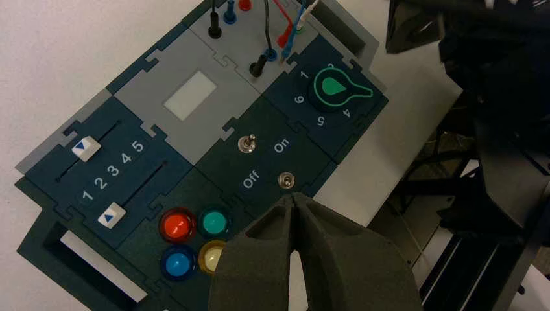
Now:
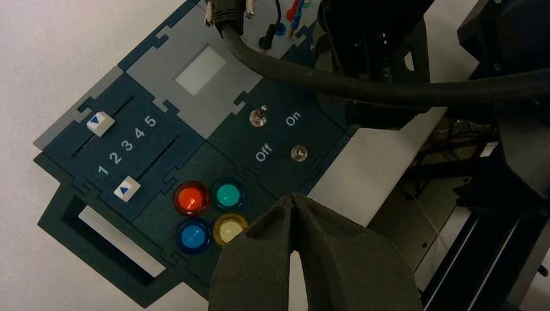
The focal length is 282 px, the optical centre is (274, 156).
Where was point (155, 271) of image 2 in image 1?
[138, 296]
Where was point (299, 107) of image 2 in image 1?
[288, 134]
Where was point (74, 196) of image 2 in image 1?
[56, 222]
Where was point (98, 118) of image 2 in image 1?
[83, 143]
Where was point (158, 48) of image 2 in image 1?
[148, 71]
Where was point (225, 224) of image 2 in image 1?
[210, 251]
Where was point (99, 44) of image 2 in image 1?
[88, 59]
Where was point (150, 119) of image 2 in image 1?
[138, 144]
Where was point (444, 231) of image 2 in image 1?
[427, 250]
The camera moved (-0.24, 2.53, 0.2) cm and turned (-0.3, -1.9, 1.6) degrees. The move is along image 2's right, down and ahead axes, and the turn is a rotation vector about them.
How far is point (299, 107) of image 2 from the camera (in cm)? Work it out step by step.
Match in image 1: (288, 134)
Lens distortion: small
Without the rotation = (288, 134) rotated by (0.3, 1.9, -1.6) degrees = (297, 132)
Disparity in y = 132 - 107 = 25 px
Pixels from centre = 132 - 156 = -24 px
Depth = (focal length * move down - pixels from centre * move ahead) / disparity = (282 * 2.53 - (-24) * 0.2) / 25 = (713.46 - (-4.8)) / 25 = 718.26 / 25 = 28.7 cm
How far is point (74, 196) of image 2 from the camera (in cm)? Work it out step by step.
Match in image 1: (56, 222)
Lens distortion: small
Without the rotation = (56, 222) rotated by (0.3, 1.9, -1.6) degrees = (73, 225)
Disparity in y = 225 - 196 = 29 px
Pixels from centre = 225 - 156 = 69 px
Depth = (focal length * move down - pixels from centre * move ahead) / disparity = (282 * 2.53 - 69 * 0.2) / 29 = (713.46 - 13.8) / 29 = 699.66 / 29 = 24.1 cm
